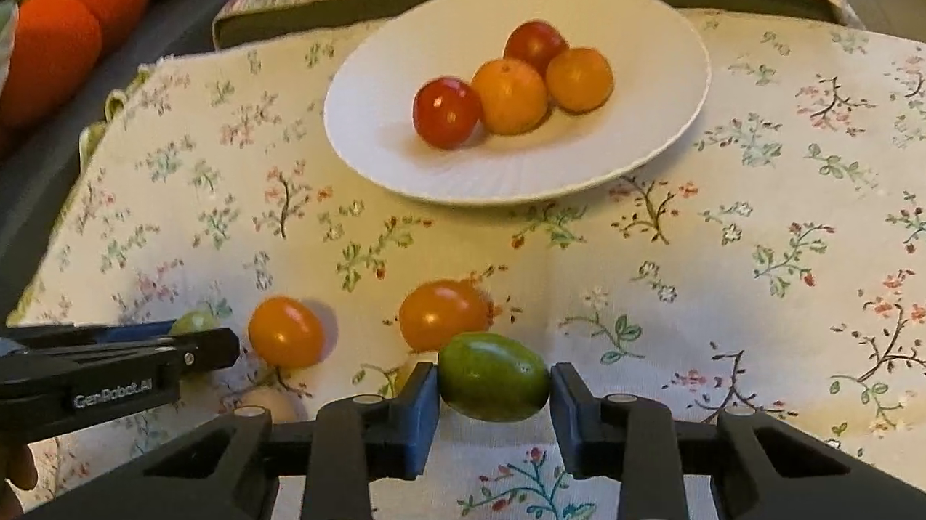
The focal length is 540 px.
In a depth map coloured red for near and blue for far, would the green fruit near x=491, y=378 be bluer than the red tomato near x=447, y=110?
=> no
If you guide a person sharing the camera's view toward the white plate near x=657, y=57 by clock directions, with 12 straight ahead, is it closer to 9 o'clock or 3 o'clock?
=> 3 o'clock
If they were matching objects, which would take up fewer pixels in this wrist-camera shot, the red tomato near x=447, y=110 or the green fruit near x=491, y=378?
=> the red tomato
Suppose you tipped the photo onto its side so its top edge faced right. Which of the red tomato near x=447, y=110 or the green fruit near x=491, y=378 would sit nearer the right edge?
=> the red tomato
